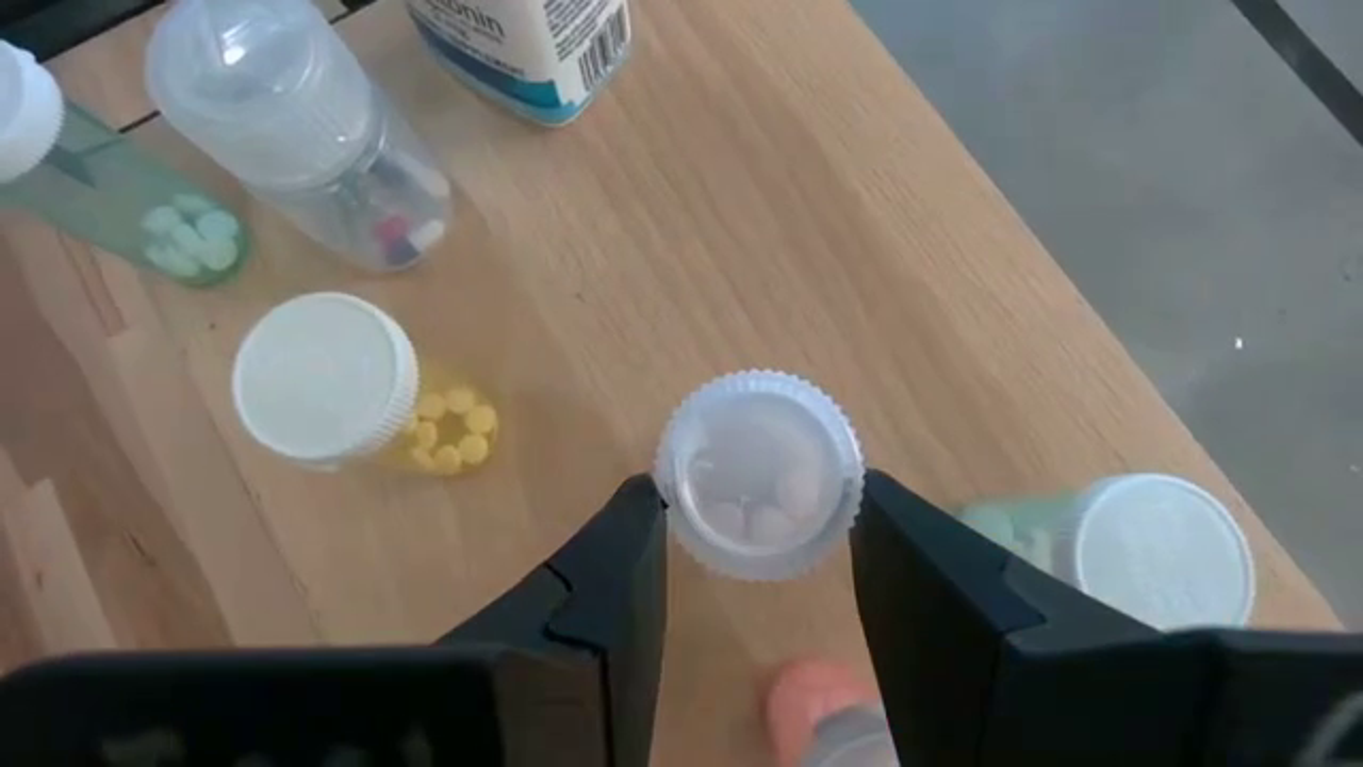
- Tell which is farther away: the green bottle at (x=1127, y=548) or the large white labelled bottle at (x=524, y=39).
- the large white labelled bottle
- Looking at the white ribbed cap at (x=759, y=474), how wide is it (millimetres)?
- 30 mm
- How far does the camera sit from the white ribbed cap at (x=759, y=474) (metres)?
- 0.099 m
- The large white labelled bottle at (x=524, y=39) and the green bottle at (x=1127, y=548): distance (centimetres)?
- 14.9 cm
